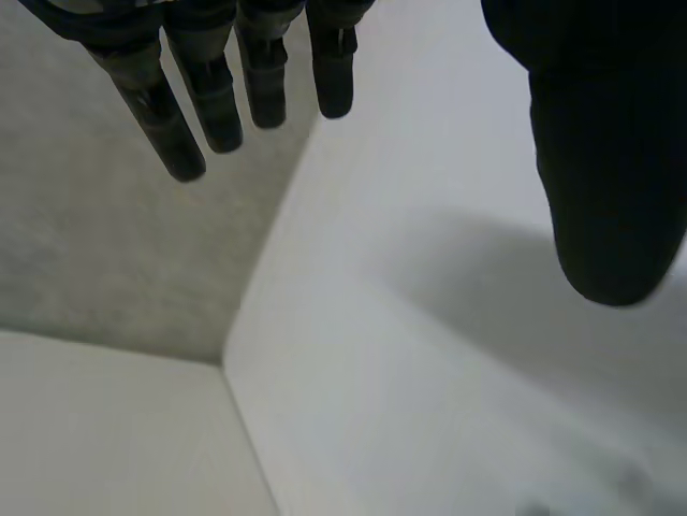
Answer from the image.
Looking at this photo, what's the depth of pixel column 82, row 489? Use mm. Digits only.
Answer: 386
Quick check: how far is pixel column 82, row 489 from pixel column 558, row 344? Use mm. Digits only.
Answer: 427
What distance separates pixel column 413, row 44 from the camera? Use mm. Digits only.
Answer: 484
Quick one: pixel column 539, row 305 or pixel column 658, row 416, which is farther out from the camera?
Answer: pixel column 539, row 305
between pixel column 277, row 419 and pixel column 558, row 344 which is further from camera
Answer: pixel column 277, row 419
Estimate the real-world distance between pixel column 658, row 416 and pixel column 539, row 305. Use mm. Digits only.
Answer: 86
